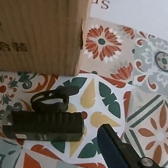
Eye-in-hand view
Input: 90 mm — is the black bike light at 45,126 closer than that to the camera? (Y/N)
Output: N
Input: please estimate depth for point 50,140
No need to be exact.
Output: The depth is 152 mm.
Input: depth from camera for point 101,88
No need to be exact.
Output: Estimated at 191 mm.
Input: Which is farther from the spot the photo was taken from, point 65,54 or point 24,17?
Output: Point 65,54 is deeper.
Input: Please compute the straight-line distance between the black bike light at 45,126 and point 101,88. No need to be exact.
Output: Best guess: 80 mm.
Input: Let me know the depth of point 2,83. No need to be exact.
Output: The camera is 178 mm from point 2,83.
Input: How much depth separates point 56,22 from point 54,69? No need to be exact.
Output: Just about 61 mm.
